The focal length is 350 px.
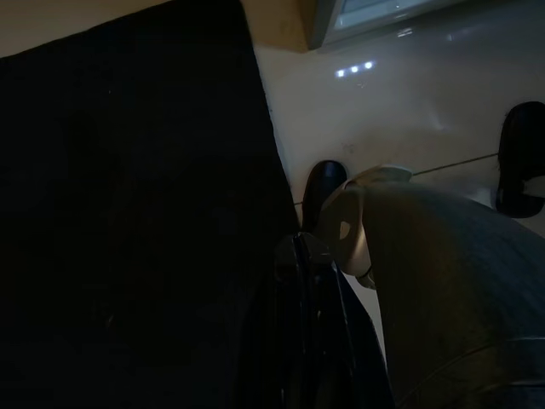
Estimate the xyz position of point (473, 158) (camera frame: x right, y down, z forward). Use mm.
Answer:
(331, -75, 576)

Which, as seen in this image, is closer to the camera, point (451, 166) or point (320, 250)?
point (320, 250)

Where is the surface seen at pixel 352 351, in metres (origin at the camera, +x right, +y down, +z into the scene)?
(0.015, 0.029, 0.067)

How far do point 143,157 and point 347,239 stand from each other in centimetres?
43.0

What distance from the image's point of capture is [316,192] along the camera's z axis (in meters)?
0.573

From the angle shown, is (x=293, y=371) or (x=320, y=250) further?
(x=320, y=250)

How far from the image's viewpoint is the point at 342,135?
0.582 metres

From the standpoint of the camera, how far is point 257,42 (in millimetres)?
573

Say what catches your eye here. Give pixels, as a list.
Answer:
- dark mat (128,213)

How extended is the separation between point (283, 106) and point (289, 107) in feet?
0.033

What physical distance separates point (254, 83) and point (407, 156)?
0.928 ft

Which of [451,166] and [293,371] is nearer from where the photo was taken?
[293,371]

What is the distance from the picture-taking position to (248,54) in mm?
575

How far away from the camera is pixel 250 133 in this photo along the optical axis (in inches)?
23.01

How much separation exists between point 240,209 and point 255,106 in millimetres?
174

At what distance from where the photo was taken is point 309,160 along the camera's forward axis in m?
0.587

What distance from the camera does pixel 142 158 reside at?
0.581 metres

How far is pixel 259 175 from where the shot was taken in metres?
0.589
